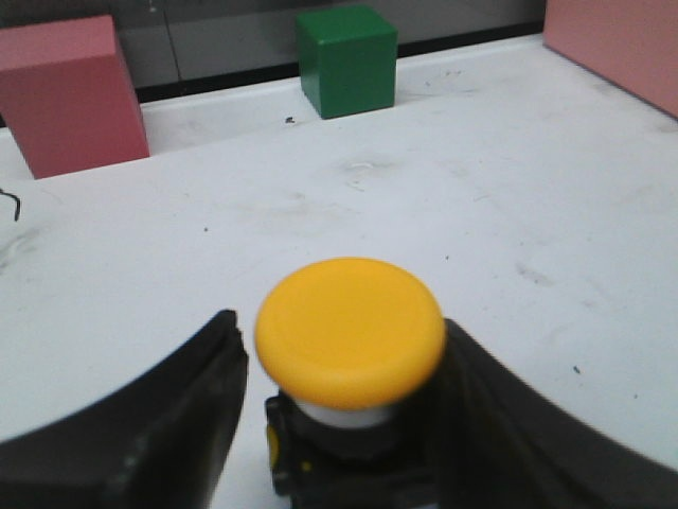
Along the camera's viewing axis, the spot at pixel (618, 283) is 21.0 cm out.
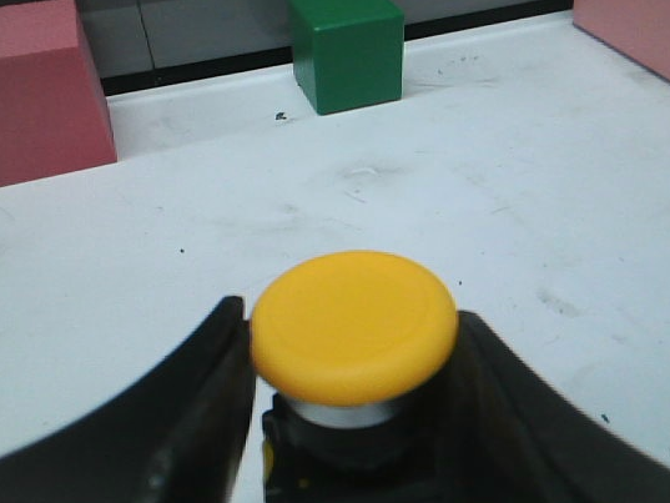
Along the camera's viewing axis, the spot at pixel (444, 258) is 23.8 cm out.
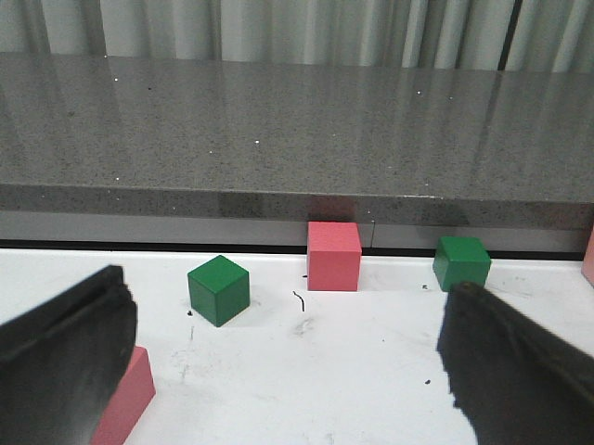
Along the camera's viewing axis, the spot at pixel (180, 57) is 108.6 cm out.
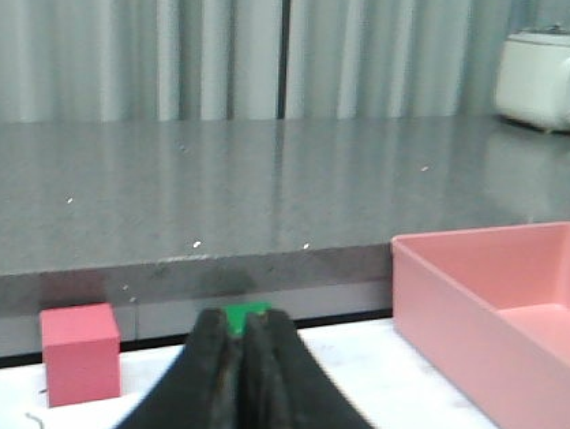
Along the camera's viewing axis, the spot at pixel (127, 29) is 114.4 cm out.
